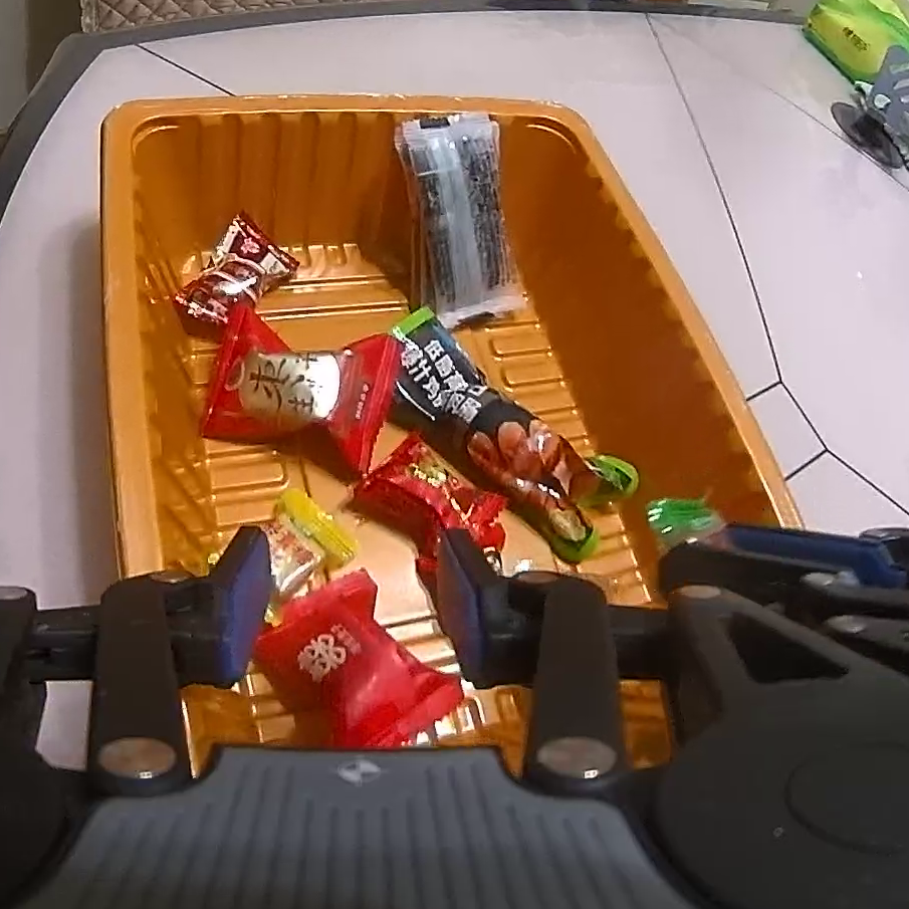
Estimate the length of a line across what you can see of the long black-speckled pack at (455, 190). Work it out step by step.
Physical span ≈ 8.7 cm
Endpoints: (443, 116), (477, 315)
Span in the image = sqrt((477 - 443)^2 + (315 - 116)^2) = 202 px
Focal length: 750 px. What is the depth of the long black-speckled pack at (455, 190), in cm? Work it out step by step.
Depth = focal length * physical span / span in the image = 750 * 8.7 / 202 = 32.3 cm
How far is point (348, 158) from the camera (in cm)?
31.3
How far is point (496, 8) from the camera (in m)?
0.519
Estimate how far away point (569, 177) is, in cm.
32.5
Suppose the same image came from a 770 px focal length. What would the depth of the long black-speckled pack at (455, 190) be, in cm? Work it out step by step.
Depth = focal length * physical span / span in the image = 770 * 8.7 / 202 = 33.2 cm
